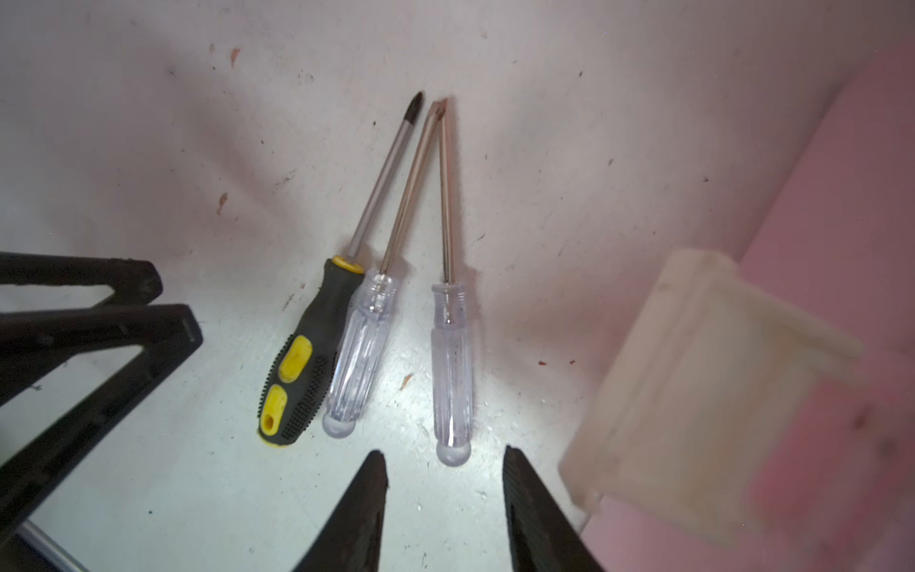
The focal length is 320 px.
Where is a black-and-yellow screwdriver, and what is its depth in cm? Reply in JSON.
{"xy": [300, 376], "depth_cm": 13.6}
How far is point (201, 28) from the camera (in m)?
0.152
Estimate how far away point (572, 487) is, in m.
0.061
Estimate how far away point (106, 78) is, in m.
0.162
